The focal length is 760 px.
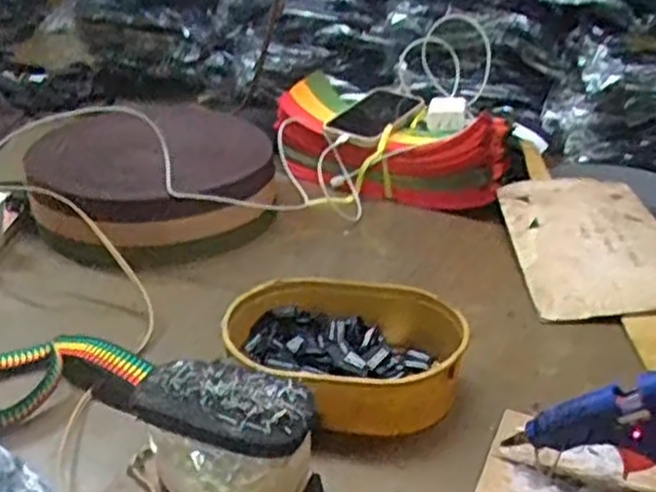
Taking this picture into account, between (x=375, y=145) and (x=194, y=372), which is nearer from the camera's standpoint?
(x=194, y=372)

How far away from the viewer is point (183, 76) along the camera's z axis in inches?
46.05

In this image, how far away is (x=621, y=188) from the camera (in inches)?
34.41

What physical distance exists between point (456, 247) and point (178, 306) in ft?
1.010

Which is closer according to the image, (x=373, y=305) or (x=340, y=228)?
(x=373, y=305)

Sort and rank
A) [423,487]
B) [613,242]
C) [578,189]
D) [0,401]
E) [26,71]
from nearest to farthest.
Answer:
[423,487]
[0,401]
[613,242]
[578,189]
[26,71]

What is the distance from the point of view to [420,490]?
521mm

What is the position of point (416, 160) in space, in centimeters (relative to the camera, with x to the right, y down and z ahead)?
(10.1, -9.8, 86.6)

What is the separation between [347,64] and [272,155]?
28.5 centimetres

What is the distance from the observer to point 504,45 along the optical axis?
97.5cm

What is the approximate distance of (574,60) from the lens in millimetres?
948

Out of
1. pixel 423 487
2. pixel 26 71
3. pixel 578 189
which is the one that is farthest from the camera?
pixel 26 71

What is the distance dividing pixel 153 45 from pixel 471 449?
2.648 ft

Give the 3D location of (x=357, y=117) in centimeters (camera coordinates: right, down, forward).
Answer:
(4.2, -18.2, 107.8)

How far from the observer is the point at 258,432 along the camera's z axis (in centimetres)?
40.1

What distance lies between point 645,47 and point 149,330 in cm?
65.3

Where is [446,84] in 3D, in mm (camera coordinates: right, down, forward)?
(159, -217, 1020)

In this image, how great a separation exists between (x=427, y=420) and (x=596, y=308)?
0.243 m

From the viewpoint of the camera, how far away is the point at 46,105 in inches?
43.55

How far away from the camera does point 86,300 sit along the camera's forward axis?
725 mm

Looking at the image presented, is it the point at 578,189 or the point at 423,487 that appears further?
the point at 578,189

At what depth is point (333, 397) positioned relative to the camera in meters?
0.550

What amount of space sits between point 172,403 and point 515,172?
57.4 centimetres
